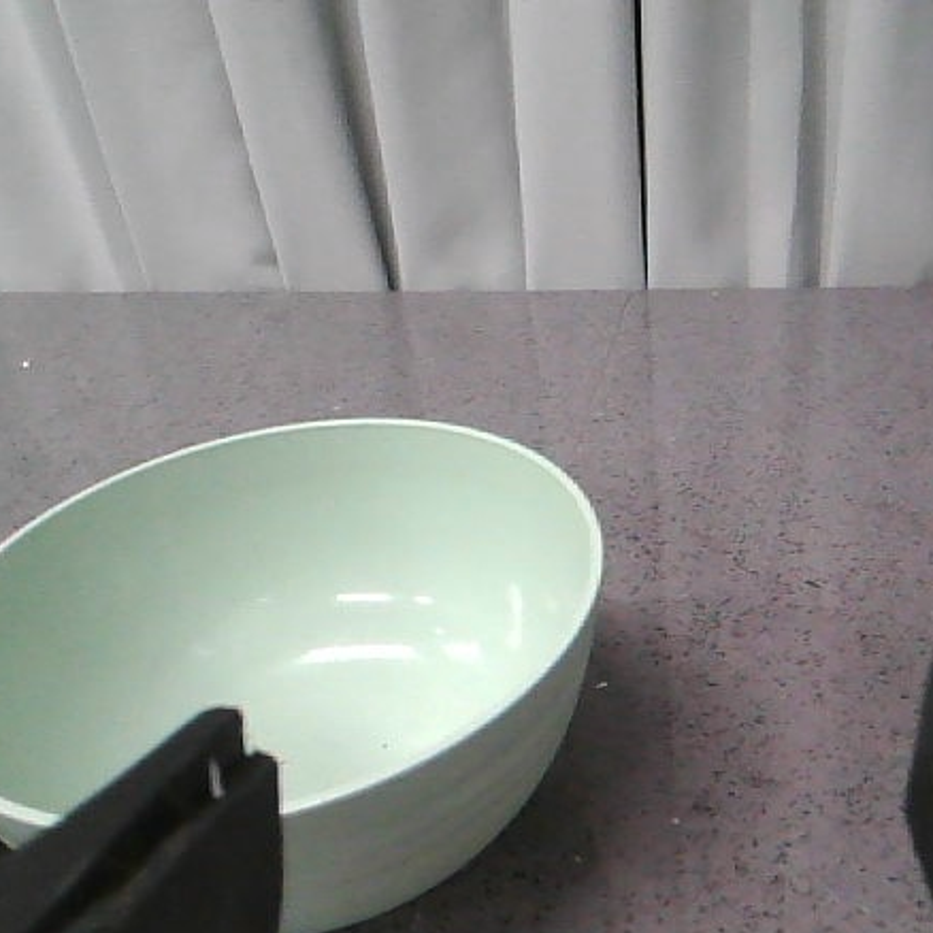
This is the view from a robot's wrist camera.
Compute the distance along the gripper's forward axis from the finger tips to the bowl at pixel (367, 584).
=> 10.8 inches
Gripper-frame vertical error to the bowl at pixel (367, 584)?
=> down by 4.3 inches
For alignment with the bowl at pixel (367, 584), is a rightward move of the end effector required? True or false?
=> false
